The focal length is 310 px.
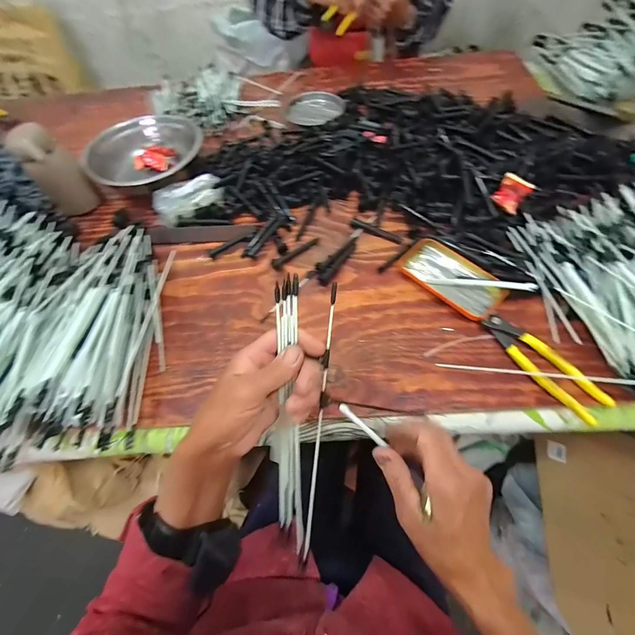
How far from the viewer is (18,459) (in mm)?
399

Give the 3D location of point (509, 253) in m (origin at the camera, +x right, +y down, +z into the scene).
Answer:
(0.287, -0.096, 0.469)

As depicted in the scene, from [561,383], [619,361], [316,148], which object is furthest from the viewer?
[316,148]

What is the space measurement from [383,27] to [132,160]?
89.3 centimetres

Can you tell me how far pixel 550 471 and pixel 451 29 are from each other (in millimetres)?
2085

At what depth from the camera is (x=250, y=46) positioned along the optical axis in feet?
4.139

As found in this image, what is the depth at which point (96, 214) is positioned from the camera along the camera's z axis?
2.050 ft

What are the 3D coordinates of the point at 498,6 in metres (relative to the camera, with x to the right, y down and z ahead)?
(0.874, -1.501, 1.515)

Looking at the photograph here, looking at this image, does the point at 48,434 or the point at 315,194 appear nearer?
the point at 48,434

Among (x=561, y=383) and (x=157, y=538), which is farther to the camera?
(x=561, y=383)

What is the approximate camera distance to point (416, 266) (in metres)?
0.491

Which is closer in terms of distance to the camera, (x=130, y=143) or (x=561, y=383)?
(x=561, y=383)

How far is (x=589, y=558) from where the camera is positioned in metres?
0.610

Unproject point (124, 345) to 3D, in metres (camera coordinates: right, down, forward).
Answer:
(-0.262, 0.039, 0.425)

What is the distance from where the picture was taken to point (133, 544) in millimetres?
291

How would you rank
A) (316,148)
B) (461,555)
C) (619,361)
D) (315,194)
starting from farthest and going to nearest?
1. (316,148)
2. (315,194)
3. (619,361)
4. (461,555)

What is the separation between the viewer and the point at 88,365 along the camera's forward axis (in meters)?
0.375

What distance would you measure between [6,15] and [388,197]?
2338mm

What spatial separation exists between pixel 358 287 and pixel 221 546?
359 mm

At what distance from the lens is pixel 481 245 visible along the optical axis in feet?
1.601

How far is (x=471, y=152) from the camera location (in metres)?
0.585

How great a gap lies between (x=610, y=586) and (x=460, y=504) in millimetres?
661

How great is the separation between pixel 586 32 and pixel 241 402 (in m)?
1.216
